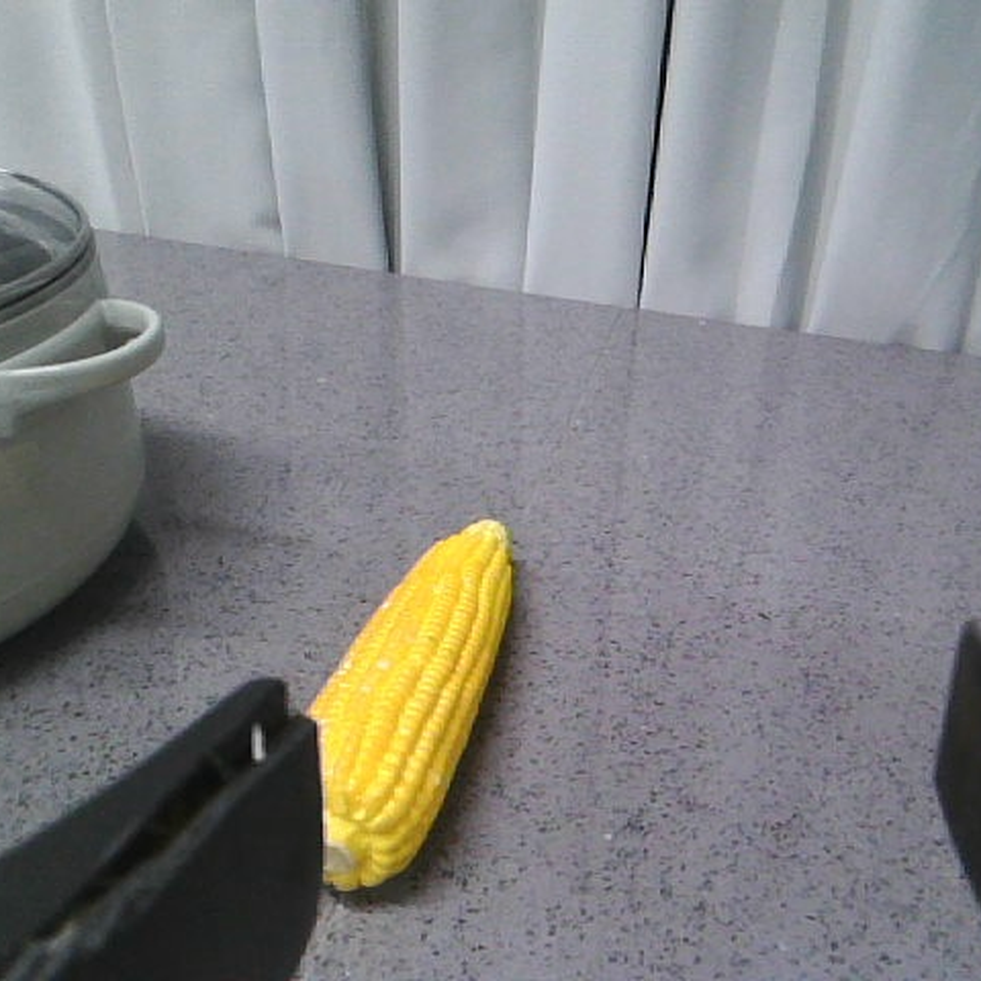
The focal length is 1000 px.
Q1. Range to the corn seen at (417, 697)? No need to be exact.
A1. about 33cm

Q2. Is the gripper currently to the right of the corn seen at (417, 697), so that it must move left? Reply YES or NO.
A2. YES

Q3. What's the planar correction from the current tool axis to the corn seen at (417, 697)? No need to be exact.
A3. left: 6cm, down: 11cm

